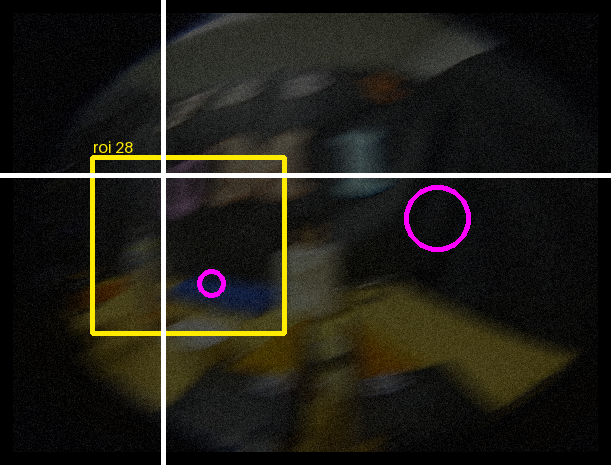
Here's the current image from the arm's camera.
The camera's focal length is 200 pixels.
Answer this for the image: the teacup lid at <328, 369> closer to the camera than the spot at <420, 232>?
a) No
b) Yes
b
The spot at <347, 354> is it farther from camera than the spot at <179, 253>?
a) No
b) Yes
a
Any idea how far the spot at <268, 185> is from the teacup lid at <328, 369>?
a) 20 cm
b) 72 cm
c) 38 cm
b
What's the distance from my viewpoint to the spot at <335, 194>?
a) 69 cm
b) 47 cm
a
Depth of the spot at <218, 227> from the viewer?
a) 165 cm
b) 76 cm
b
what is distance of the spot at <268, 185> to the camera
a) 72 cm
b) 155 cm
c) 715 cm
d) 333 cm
a
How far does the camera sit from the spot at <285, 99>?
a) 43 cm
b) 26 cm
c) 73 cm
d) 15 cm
c
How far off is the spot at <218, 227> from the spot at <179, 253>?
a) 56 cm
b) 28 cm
b
